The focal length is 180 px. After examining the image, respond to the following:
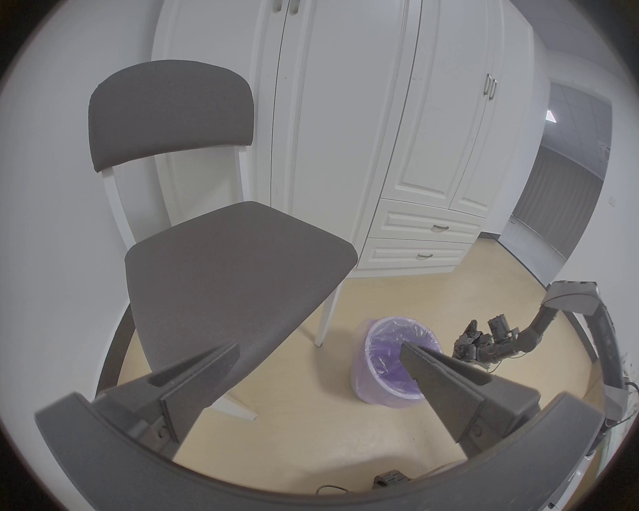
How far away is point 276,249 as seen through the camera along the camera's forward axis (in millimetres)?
320

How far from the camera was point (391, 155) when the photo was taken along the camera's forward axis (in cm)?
54.5

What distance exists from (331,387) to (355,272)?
0.56 meters

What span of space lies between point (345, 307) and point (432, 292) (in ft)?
1.82

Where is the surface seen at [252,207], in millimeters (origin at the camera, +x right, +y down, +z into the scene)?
(-178, -128, 447)

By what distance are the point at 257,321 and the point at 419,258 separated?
0.95 m

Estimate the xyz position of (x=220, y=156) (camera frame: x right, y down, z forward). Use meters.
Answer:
(-0.301, -0.301, 0.453)

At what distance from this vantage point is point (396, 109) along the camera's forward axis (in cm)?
44.5

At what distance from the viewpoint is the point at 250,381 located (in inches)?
18.75

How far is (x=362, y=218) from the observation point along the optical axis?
0.70 meters

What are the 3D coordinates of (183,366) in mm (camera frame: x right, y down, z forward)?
(-57, 47, 55)

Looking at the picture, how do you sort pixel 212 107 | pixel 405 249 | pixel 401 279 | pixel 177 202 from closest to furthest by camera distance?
pixel 212 107 < pixel 177 202 < pixel 405 249 < pixel 401 279

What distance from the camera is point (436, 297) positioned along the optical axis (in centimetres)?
88.5

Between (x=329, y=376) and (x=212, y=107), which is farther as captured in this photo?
(x=329, y=376)

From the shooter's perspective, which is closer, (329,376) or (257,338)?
(257,338)

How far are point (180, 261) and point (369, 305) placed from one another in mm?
752

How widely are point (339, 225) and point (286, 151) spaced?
339 millimetres

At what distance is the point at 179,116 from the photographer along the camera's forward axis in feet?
0.79

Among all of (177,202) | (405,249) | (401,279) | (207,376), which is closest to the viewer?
(207,376)

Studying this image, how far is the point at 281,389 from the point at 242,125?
767 millimetres

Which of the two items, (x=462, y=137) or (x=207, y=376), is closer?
(x=207, y=376)

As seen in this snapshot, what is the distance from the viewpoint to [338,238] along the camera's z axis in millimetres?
380

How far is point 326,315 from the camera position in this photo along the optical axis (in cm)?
49.3
